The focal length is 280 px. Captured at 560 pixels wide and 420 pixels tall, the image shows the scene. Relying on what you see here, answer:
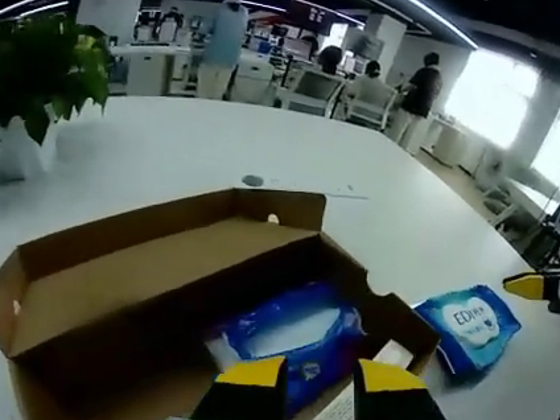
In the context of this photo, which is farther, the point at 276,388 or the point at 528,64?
the point at 528,64

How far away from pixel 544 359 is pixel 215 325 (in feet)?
1.74

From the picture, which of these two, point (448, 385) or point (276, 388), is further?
point (448, 385)

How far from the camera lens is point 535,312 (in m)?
0.36

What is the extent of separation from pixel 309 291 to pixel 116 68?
11.000ft

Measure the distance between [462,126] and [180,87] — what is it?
408.4 centimetres

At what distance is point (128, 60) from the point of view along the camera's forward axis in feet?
7.39

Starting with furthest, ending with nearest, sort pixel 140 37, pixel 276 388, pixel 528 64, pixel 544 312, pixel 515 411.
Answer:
1. pixel 140 37
2. pixel 528 64
3. pixel 544 312
4. pixel 515 411
5. pixel 276 388

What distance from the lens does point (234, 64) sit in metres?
2.34

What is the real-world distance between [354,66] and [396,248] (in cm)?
331.7

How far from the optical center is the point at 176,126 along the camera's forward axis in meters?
0.65

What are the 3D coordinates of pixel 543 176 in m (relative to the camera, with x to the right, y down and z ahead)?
(3.503, -0.560, 2.479)

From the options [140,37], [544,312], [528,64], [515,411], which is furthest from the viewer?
[140,37]

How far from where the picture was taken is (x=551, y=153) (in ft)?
7.81

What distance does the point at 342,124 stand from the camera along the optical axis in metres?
1.06

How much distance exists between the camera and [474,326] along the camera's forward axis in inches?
10.28

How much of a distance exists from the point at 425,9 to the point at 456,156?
2.49 m

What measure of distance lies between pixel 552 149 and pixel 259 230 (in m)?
4.32

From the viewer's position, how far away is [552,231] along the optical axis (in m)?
0.56

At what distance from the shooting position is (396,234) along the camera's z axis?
0.47 m

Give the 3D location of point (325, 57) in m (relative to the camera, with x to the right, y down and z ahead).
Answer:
(0.333, -1.276, 2.047)

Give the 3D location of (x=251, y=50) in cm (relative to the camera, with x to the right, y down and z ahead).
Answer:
(-61.6, -292.2, 451.9)

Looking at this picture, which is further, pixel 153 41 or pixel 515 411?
pixel 153 41
